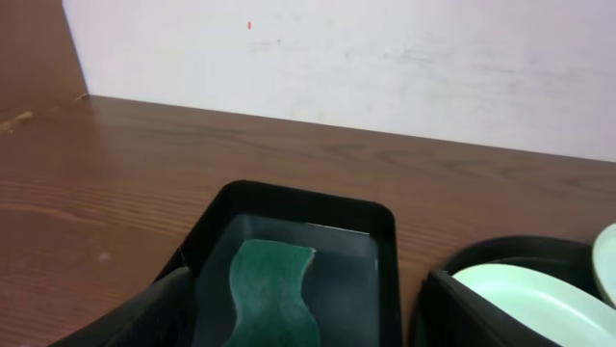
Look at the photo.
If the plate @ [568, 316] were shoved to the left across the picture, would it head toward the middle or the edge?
the middle
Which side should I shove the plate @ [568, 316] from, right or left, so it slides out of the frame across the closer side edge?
left
